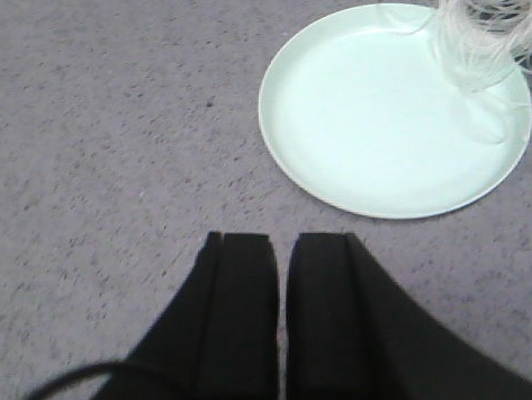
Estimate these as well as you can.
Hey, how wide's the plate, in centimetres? 18.2 cm.
